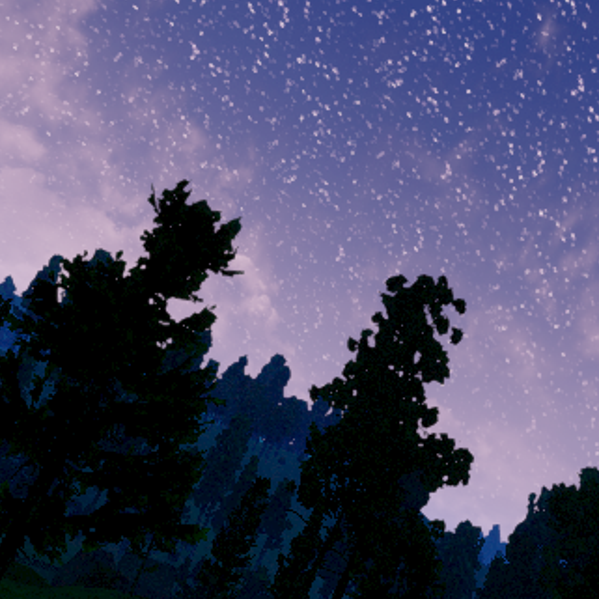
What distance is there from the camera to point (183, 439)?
42.6 feet

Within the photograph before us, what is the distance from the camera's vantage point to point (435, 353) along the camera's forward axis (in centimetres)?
5285

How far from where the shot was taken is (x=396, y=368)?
54.1 meters

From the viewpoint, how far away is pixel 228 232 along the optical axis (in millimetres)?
13202

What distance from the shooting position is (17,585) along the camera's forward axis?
62.0 m

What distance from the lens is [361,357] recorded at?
58.1 m

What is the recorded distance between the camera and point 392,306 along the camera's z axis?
56.8m

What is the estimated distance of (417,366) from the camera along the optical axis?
60263 mm
